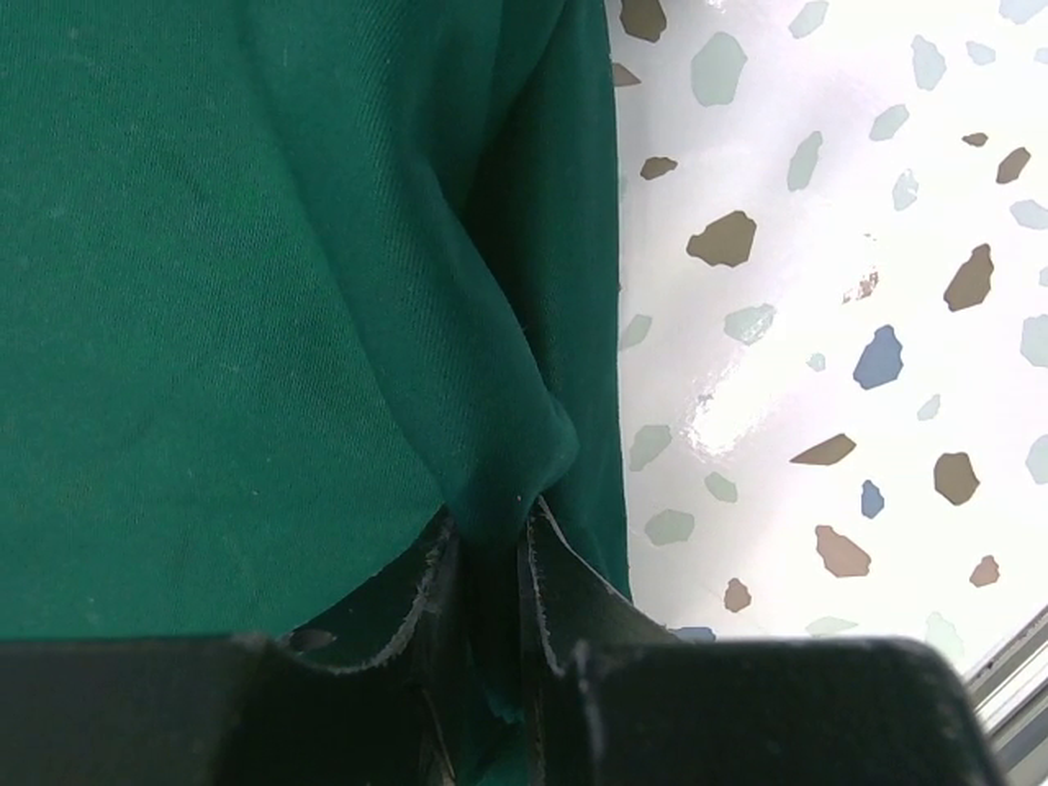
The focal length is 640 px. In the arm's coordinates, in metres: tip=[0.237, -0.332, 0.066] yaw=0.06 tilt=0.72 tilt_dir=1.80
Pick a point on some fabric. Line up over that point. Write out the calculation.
Fabric: at (264, 367)
Where the gripper would land: (531, 453)
Gap right in the image: about -0.049 m
Gap up in the image: about 0.032 m
Image right, in the arm's axes = (cos(yaw), sin(yaw)) = (cos(0.06), sin(0.06)) = (0.998, 0.060)
Image up, in the arm's axes = (-sin(yaw), cos(yaw)) = (-0.060, 0.998)
Move = gap right * image right + gap up * image up = -0.049 * (0.998, 0.060) + 0.032 * (-0.060, 0.998) = (-0.051, 0.029) m
New position = tip + move = (0.237, -0.332) + (-0.051, 0.029) = (0.186, -0.303) m
Length of the move = sqrt((-0.051)^2 + 0.029^2) = 0.059 m
Already lined up (within 0.02 m)? 0.059 >= 0.02, so no
